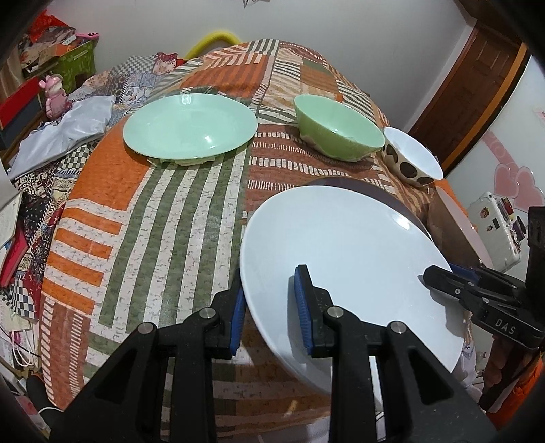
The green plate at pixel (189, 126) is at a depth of 24.6 cm.
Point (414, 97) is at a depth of 157.7 cm.
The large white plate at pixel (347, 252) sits 15.2 cm from the camera.
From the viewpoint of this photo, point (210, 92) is 32.5 cm away.
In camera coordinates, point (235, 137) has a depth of 24.1 cm.
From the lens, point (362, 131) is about 29.3 cm away.
